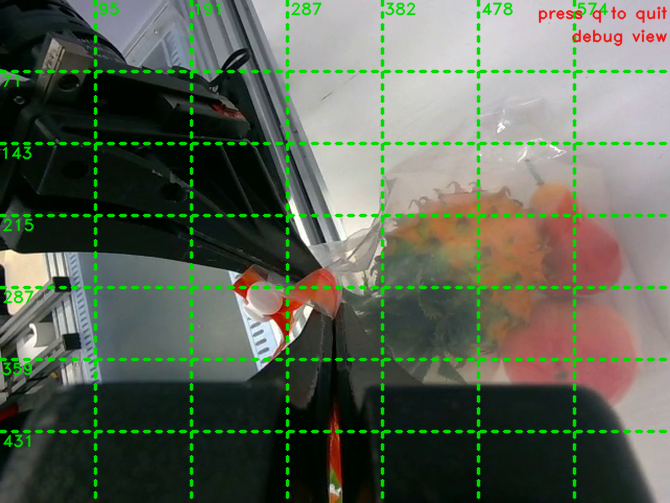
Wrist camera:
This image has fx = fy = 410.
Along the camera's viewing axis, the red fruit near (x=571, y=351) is 335 mm out.
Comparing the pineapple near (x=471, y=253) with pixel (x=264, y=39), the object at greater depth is pixel (x=264, y=39).
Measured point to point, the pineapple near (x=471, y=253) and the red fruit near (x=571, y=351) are 113 mm apart.
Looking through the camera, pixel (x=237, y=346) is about 508 mm away.
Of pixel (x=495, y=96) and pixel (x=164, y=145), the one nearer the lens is pixel (x=164, y=145).
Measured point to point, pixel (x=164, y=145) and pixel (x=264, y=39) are 419 mm apart.
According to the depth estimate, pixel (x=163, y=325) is 585 mm from the camera.
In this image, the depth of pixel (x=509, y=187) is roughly 360 mm.
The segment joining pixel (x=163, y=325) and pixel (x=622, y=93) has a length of 587 mm.
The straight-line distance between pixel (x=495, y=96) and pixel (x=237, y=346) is 395 mm.
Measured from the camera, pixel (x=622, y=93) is 311 mm away.
